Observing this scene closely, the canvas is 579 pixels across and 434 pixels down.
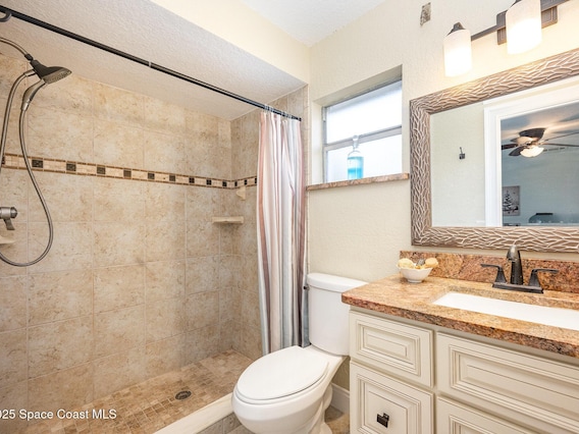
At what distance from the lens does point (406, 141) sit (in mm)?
1421

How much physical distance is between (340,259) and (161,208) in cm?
145

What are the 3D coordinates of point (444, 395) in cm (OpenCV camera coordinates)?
(48, 55, 79)

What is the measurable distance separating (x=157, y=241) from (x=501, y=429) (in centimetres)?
217

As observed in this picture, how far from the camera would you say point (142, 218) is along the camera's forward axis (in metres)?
2.07

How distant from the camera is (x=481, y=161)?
46.3 inches

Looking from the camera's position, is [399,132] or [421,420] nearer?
[421,420]

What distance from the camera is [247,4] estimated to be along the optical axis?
1.57 m

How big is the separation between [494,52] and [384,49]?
0.58m

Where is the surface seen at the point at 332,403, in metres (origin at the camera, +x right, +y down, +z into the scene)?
(0.28, 1.21, 1.71)

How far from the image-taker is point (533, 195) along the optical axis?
1.03 meters

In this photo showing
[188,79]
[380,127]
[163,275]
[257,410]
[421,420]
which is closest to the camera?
[421,420]

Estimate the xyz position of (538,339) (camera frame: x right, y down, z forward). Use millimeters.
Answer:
(604, 297, 615)

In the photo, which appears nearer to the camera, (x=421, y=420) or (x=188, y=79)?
(x=421, y=420)

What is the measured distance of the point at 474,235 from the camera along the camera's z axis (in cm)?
117

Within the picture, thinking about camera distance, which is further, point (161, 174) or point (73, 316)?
point (161, 174)

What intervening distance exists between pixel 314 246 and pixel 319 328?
56 cm

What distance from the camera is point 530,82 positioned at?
1034 mm

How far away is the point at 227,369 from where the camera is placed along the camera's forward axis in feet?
7.17

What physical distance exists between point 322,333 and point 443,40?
5.42ft

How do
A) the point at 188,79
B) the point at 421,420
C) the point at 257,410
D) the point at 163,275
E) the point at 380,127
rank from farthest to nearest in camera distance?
1. the point at 163,275
2. the point at 380,127
3. the point at 188,79
4. the point at 257,410
5. the point at 421,420

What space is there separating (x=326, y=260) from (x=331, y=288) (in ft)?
1.00

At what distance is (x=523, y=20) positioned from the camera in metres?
0.98
